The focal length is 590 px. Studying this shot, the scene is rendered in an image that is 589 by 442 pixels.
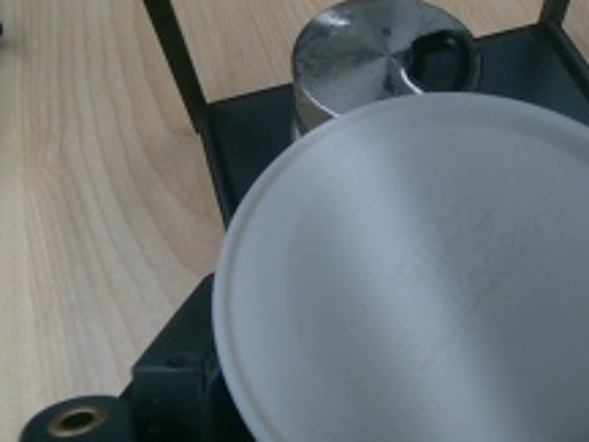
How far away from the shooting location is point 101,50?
0.340 meters

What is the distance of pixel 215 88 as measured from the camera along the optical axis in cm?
31.6

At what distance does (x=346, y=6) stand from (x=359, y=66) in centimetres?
2.3

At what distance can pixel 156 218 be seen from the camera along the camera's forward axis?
0.277m

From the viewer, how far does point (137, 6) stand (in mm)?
357

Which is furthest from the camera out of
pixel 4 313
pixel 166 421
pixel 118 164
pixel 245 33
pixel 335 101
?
pixel 245 33

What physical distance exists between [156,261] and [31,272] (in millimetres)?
53

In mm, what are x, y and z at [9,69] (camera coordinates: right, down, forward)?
(-147, -79, 338)

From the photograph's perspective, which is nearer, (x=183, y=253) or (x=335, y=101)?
(x=335, y=101)

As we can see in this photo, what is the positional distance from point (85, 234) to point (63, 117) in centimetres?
7.3

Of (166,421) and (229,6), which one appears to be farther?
(229,6)

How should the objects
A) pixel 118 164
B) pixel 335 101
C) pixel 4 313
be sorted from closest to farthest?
pixel 335 101 < pixel 4 313 < pixel 118 164

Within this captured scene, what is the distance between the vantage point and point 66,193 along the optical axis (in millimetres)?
290

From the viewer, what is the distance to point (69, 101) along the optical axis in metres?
0.322

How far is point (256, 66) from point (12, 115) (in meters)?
0.123

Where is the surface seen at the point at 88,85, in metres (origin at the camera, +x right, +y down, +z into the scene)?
(-0.104, -0.069, 0.327)

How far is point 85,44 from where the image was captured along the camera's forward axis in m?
0.344

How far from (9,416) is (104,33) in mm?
208

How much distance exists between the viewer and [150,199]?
0.929ft

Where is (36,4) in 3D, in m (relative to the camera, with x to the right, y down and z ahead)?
(-0.143, -0.122, 0.366)

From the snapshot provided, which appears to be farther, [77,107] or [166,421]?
[77,107]

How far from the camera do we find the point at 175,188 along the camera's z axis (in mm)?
285

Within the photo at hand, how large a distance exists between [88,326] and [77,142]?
100 mm
